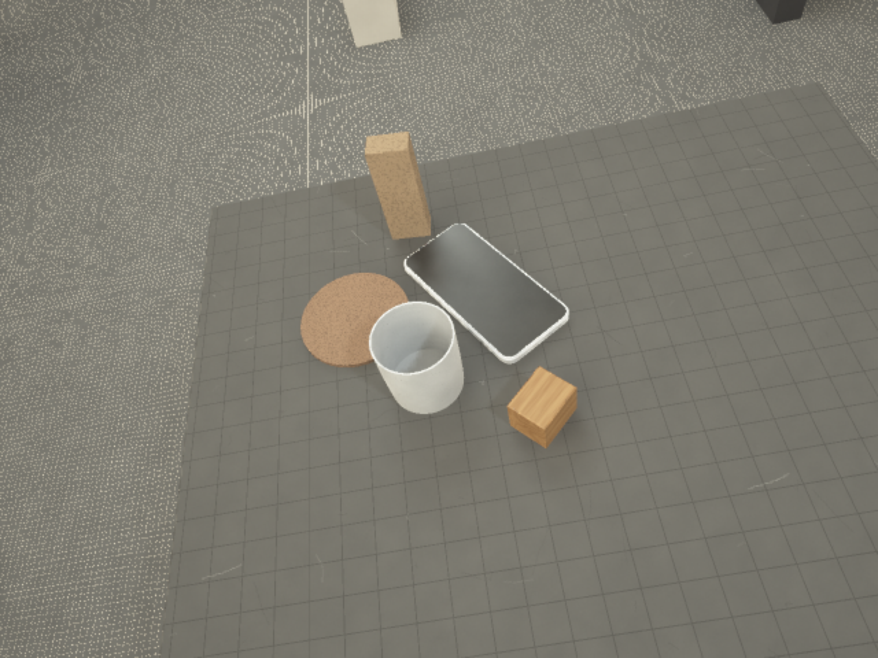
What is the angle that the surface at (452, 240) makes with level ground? 0°
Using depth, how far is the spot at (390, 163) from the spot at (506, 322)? 156mm
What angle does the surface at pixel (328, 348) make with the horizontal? 0°
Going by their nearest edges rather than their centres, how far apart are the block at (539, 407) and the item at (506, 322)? 28mm
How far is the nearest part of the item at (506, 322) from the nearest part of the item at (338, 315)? 14mm
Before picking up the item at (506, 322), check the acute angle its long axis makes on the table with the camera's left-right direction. 52°
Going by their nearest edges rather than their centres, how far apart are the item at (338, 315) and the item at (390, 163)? 42mm
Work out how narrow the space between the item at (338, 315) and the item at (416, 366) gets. 14mm
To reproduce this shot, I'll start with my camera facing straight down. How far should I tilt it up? 35°
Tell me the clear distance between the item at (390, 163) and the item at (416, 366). 118mm
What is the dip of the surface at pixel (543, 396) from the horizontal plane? 0°
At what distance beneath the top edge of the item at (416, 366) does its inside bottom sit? 60mm
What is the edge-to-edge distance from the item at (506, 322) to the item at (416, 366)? 23mm
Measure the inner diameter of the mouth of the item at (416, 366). 58mm
